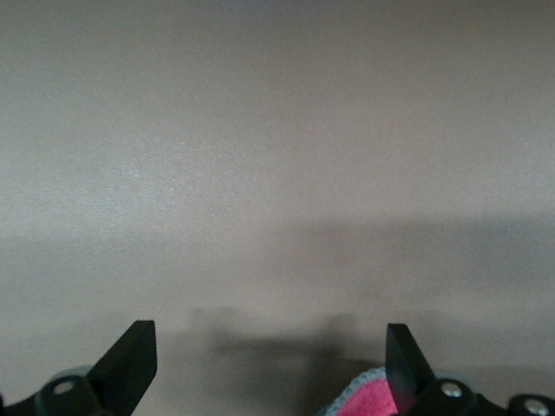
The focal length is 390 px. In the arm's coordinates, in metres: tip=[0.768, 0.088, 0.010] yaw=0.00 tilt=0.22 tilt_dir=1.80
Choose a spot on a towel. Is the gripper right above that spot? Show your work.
Towel: pixel (367, 406)
Where the gripper would land: (278, 323)
Error right in the image ~ 0.038 m
Error up in the image ~ -0.030 m
Image right, in the arm's axes = (cos(yaw), sin(yaw)) = (cos(0.00), sin(0.00)) = (1.000, 0.000)
Image up, in the arm's axes = (-sin(yaw), cos(yaw)) = (0.000, 1.000)
Move = error right * image right + error up * image up = 0.038 * (1.000, 0.000) + (-0.030) * (0.000, 1.000) = (0.038, -0.030) m
Target = tip + move = (0.768, 0.088) + (0.038, -0.030) = (0.806, 0.058) m
Length of the move = sqrt(0.038**2 + (-0.030)**2) = 0.048 m
Lined up (within 0.02 m)? 0.048 >= 0.02, so no
